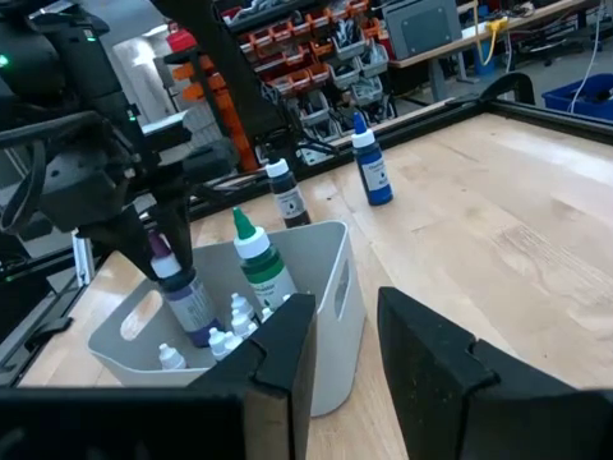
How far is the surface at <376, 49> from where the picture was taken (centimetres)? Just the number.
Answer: 210.9
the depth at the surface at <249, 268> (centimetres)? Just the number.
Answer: 33.3
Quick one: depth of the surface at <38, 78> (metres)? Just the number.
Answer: 0.242
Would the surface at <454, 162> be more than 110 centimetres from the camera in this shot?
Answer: nope
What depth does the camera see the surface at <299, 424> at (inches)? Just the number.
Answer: 2.7
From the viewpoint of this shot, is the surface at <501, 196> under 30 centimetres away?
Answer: nope
